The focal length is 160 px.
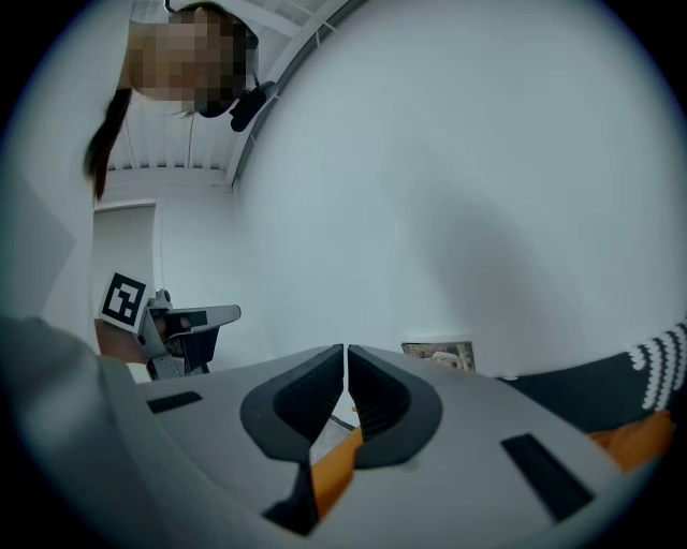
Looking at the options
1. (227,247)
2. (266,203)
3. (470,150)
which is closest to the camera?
(470,150)

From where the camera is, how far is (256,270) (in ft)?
5.120

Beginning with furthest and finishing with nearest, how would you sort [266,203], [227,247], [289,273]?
[227,247], [266,203], [289,273]

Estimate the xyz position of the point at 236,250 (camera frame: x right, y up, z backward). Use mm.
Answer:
(-1328, 247, -1764)

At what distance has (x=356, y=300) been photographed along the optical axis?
64.2 centimetres

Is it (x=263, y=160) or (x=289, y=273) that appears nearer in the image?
(x=289, y=273)

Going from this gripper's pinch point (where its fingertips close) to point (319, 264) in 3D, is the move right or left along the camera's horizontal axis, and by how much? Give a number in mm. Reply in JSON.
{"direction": "left", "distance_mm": 119}

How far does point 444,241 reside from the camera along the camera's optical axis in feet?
1.295

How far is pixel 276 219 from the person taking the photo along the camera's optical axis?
1.071m

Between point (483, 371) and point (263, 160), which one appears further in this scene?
point (263, 160)

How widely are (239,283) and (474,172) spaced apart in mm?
2132

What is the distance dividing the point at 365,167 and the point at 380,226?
23.4cm

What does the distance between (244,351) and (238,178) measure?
7.286 feet

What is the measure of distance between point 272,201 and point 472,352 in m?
1.384

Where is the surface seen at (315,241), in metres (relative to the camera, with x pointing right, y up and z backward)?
(-0.149, 0.143, -0.787)

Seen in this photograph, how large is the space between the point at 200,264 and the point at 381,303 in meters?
1.996

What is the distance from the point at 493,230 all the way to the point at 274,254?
1.235m

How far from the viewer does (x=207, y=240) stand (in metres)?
1.570

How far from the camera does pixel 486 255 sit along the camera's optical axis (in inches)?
12.78

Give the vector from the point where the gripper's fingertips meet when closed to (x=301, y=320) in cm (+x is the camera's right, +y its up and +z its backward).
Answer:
(-27.4, -26.4, -88.3)

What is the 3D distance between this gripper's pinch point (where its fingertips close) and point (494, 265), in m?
0.431

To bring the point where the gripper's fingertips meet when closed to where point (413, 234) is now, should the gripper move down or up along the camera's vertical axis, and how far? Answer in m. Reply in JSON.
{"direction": "up", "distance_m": 0.161}

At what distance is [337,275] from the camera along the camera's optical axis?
0.701 meters

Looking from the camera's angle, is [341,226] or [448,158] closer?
[448,158]

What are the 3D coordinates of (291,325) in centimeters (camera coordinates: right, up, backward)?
(-38.8, -39.8, -110.7)

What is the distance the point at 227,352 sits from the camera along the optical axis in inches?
57.07

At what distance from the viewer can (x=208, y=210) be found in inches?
63.74
